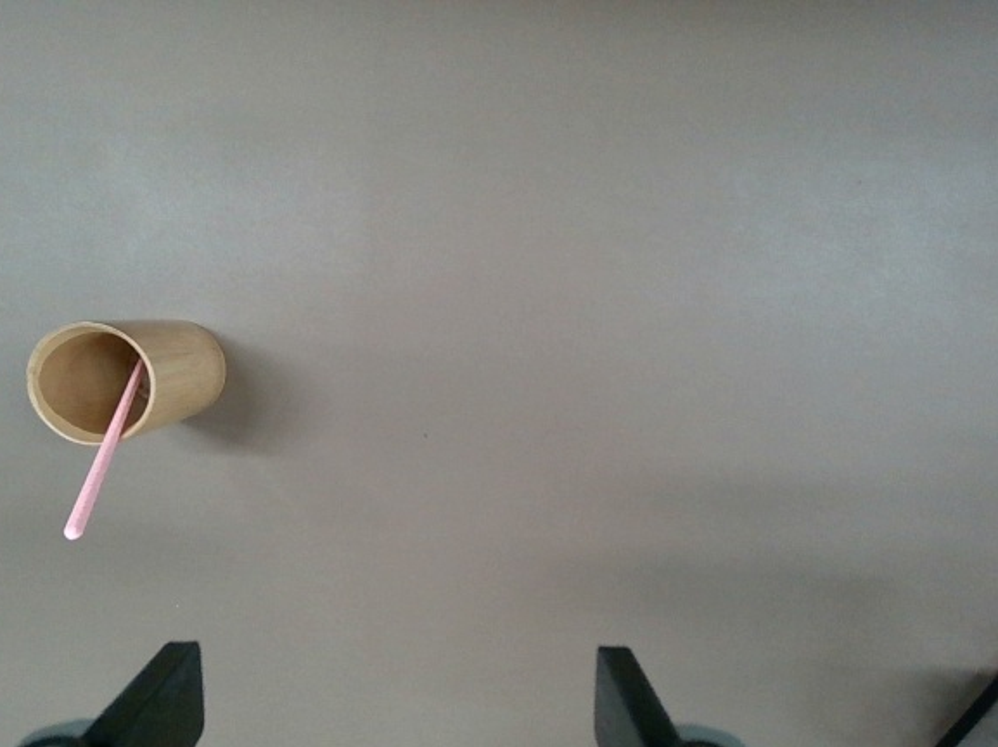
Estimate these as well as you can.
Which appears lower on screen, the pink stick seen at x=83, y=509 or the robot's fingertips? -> In the picture, the robot's fingertips appear lower than the pink stick seen at x=83, y=509.
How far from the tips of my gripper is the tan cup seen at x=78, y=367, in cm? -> Distance is 40.3 centimeters.
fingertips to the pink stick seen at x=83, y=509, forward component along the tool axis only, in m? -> About 0.202 meters along the axis.
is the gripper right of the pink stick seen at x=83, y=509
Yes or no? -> yes
